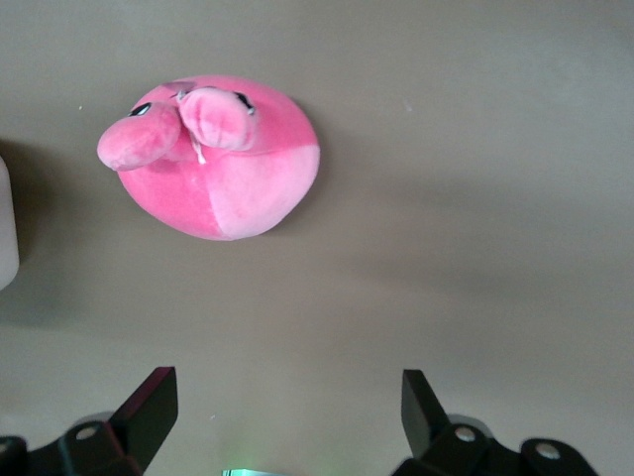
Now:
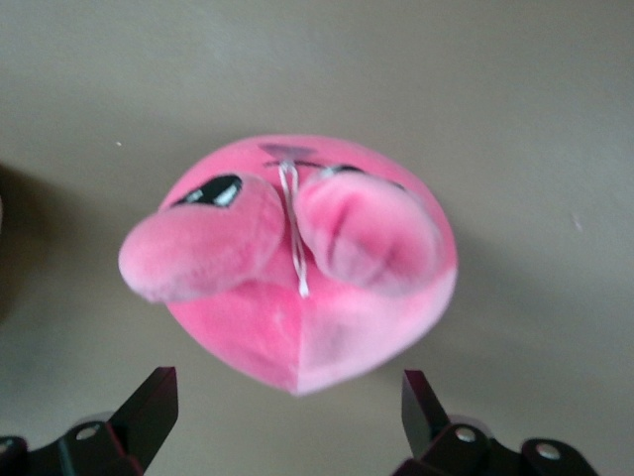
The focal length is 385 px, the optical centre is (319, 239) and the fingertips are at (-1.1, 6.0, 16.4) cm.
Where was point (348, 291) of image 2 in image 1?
[227, 158]
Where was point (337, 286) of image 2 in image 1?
[220, 156]
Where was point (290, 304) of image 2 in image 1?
[198, 171]
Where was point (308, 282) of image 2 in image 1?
[203, 155]
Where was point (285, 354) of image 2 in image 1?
[204, 201]
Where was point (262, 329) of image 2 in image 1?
[188, 191]
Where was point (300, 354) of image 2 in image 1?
[211, 198]
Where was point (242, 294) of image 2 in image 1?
[171, 171]
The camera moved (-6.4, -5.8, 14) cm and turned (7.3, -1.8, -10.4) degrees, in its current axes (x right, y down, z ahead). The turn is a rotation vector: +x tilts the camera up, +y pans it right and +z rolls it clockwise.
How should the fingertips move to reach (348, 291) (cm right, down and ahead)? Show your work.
In image 1: (227, 158)
Lens distortion: small
Corrected for the turn = (227, 158) rotated by (-7.3, 1.8, 10.4) degrees = (253, 195)
Shift in y = 195 - 291 = -96 px
Pixels from centre = 195 - 239 = -44 px
Depth = (focal length × move down - pixels from centre × move ahead) / shift = (385 × (-5.8) - (-44) × 14) / (-96) = (-2233 - (-616)) / (-96) = -1617 / (-96) = 16.8 cm
Right of the camera = (x - centre x) × depth / focal length = (348 - 319) × 16.8 / 385 = 1.3 cm
Down from the camera = (y - centre y) × depth / focal length = (291 - 239) × 16.8 / 385 = 2.3 cm
Offset = (right, down, depth) - fingertips = (1.3, 2.3, 16.8) - (-1.1, 6.0, 16.4) = (2.4, -3.7, 0.4) cm
Between the fingers? no
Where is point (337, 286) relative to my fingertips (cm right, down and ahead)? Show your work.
In image 1: (220, 156)
Lens distortion: small
Corrected for the turn = (220, 156) rotated by (-7.3, 1.8, 10.4) degrees = (246, 192)
Shift in y = 192 - 286 = -94 px
Pixels from centre = 192 - 239 = -47 px
Depth = (focal length × move down - pixels from centre × move ahead) / shift = (385 × (-5.8) - (-47) × 14) / (-94) = (-2233 - (-658)) / (-94) = -1575 / (-94) = 16.8 cm
Right of the camera = (x - centre x) × depth / focal length = (337 - 319) × 16.8 / 385 = 0.8 cm
Down from the camera = (y - centre y) × depth / focal length = (286 - 239) × 16.8 / 385 = 2.1 cm
Offset = (right, down, depth) - fingertips = (0.8, 2.1, 16.8) - (-1.1, 6.0, 16.4) = (1.9, -3.9, 0.4) cm
Between the fingers? no
